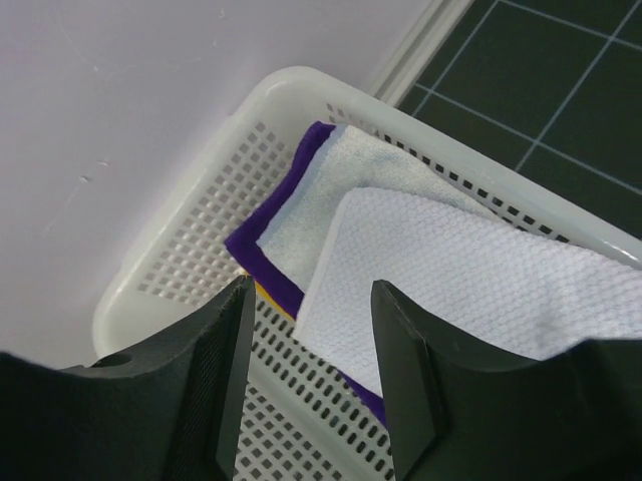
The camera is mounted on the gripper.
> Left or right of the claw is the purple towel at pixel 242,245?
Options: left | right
left
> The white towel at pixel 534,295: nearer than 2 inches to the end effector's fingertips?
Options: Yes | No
No
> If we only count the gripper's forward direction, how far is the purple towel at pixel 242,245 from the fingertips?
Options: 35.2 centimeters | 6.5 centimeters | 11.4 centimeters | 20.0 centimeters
11.4 centimeters
